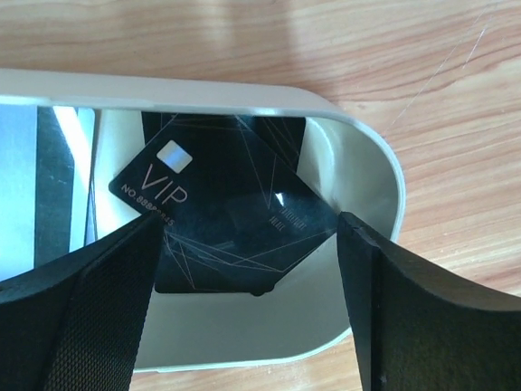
Would the cream oval tray at pixel <378, 169> be cut away before the middle if you cropped the photo bit by bit from its right side?
=> yes
Viewed in portrait after an anticlockwise quarter-turn, does the cream oval tray at pixel <378, 169> lie toward the bottom or top?
=> top
